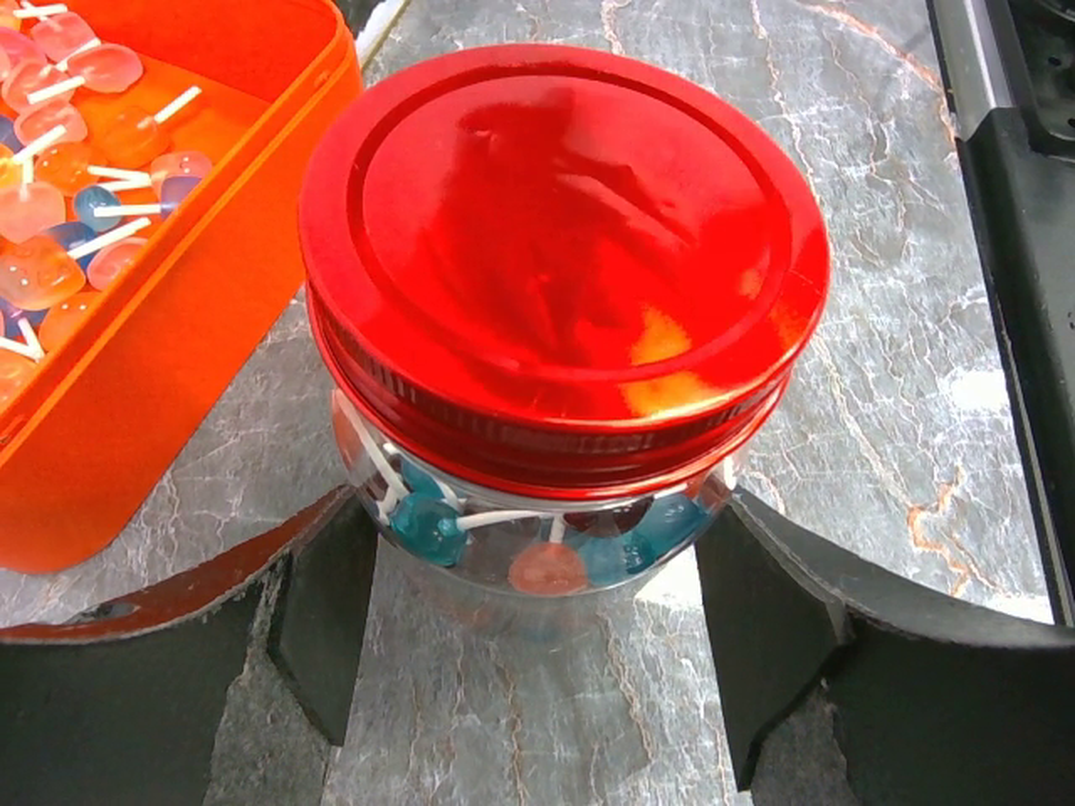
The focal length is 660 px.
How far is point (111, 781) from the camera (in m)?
0.061
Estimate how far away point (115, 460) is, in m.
0.173
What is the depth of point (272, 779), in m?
0.089
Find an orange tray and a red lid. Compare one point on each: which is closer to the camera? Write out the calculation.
Orange tray: pixel (110, 407), depth ≈ 16.4 cm
Red lid: pixel (568, 259), depth ≈ 7.1 cm
Comparison: 7.1 < 16.4
Closer: red lid
